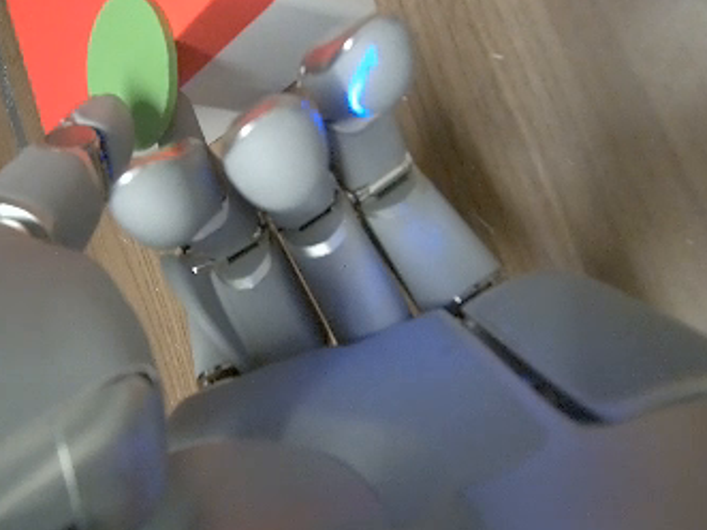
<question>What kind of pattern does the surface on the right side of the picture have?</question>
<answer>It has a brown wood-grain pattern with streaks running along it.</answer>
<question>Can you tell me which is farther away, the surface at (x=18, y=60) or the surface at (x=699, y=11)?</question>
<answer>The surface at (x=18, y=60) is deeper.</answer>
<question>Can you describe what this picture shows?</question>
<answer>A grey robotic hand holds a thin green disc by its fingertips, above a wood-grain surface with something flat and red and grey on it.</answer>
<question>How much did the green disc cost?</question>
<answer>The photo can't show that.</answer>
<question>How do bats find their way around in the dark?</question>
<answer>Many bats make high-pitched sounds and listen for the echoes.</answer>
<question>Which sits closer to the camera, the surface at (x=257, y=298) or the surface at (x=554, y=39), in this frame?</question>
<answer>The surface at (x=257, y=298) is nearer.</answer>
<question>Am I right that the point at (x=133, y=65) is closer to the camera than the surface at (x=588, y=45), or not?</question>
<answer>yes</answer>
